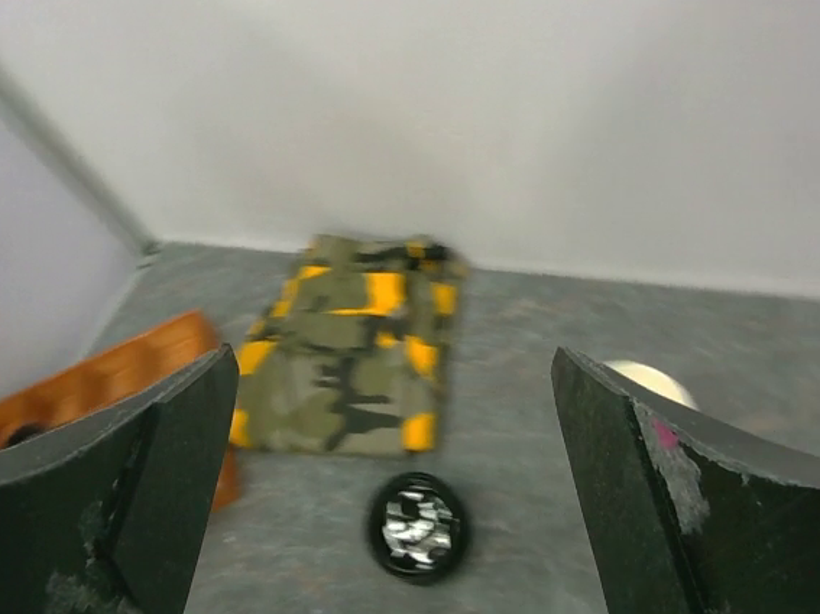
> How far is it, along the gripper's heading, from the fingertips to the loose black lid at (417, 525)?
8.3 cm
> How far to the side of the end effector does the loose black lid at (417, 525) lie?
right: 1.7 cm
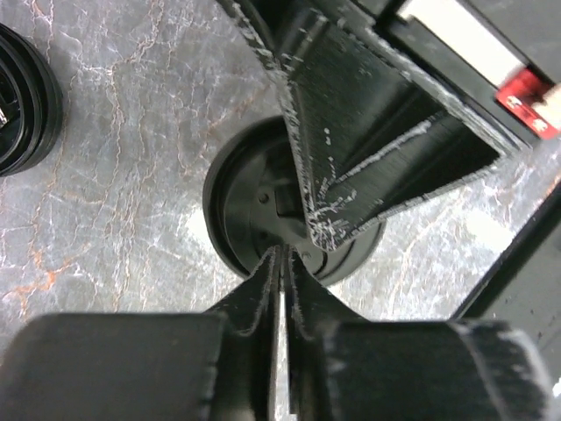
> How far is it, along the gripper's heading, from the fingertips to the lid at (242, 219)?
1.1 cm
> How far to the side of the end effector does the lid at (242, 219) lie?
left: 1.7 cm
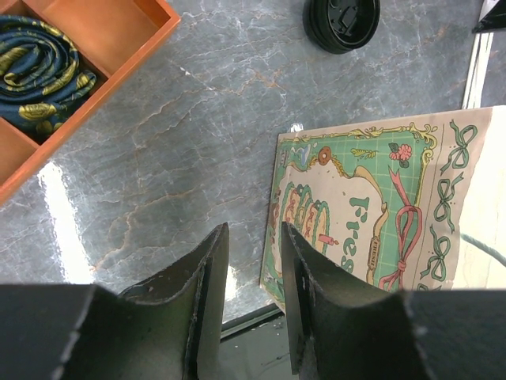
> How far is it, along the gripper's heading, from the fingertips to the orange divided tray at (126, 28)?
24.8 cm
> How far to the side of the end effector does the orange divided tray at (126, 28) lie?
left: 13.3 cm
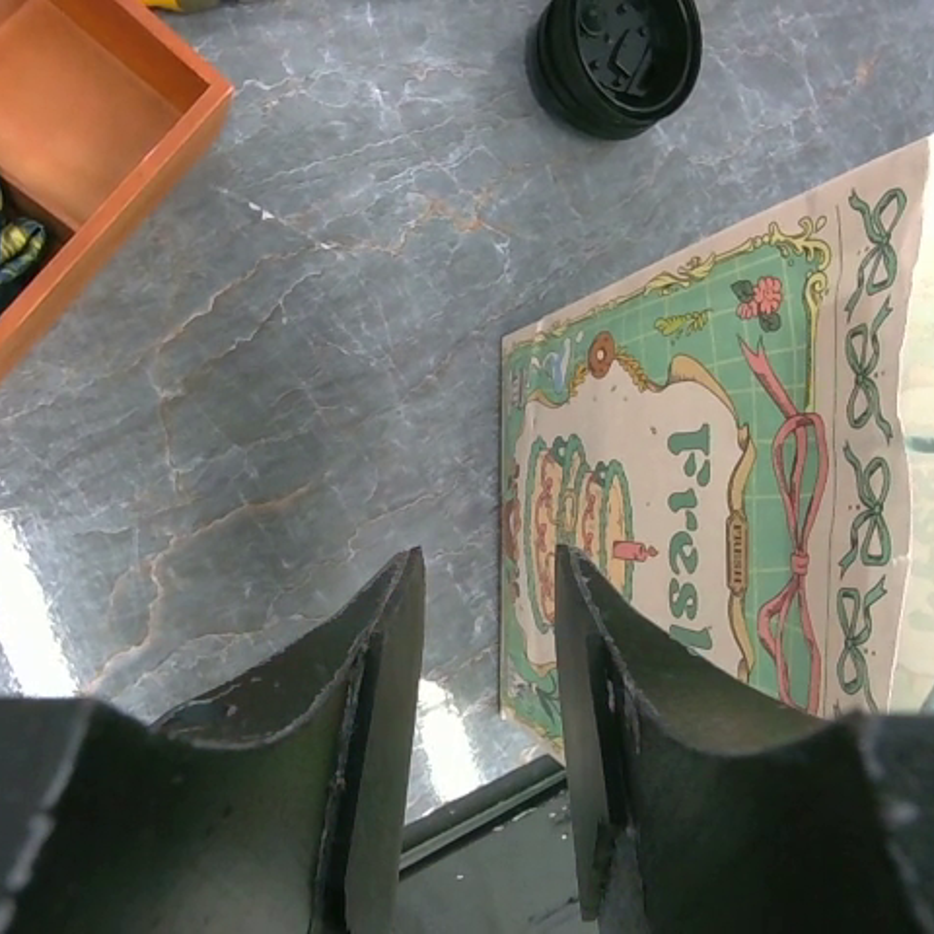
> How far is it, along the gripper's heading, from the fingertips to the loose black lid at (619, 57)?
36.0 cm
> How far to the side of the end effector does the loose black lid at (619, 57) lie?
right: 7.1 cm
